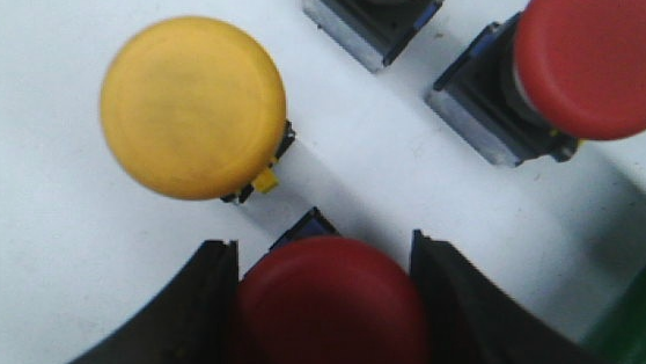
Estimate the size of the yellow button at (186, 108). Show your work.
Physical size ≈ 3.7 cm
Edges: (101, 108), (285, 108)
Apparent size = 285 - 101 = 184 px
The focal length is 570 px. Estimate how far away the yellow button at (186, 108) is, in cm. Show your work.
Depth = focal length · physical size / apparent size = 570 · 3.7 / 184 = 11.5 cm
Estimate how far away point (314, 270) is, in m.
0.105
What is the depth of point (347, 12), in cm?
16.0
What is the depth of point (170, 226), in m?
0.186
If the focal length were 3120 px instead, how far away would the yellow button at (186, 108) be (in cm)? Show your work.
Depth = focal length · physical size / apparent size = 3120 · 3.7 / 184 = 62.7 cm
